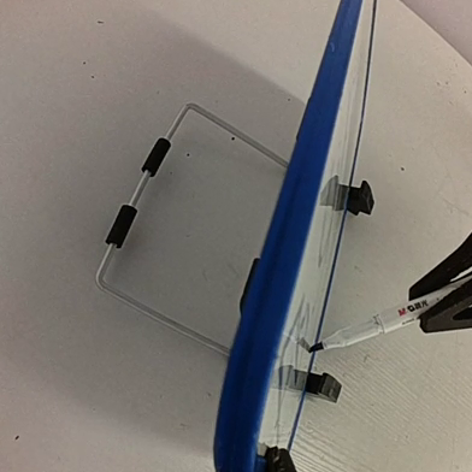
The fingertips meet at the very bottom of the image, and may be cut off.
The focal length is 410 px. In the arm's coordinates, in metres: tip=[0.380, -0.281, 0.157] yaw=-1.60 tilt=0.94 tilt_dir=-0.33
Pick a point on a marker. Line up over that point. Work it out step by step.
Marker: at (396, 317)
Going straight down, the gripper lands at: (162, 442)
Gap right in the picture: about 0.086 m
Gap up in the picture: about 0.059 m
Picture right, in the arm's axes = (cos(yaw), sin(yaw)) = (cos(-1.60), sin(-1.60)) = (-0.029, -1.000)
Picture up, in the arm's axes = (-sin(yaw), cos(yaw)) = (1.000, -0.029)
Move = gap right * picture right + gap up * picture up = 0.086 * (-0.029, -1.000) + 0.059 * (1.000, -0.029) = (0.057, -0.088) m
New position = tip + move = (0.380, -0.281) + (0.057, -0.088) = (0.437, -0.369) m
Distance to move = sqrt(0.057^2 + (-0.088)^2) = 0.105 m
Lined up before the move (within 0.02 m)? 0.105 >= 0.02, so no
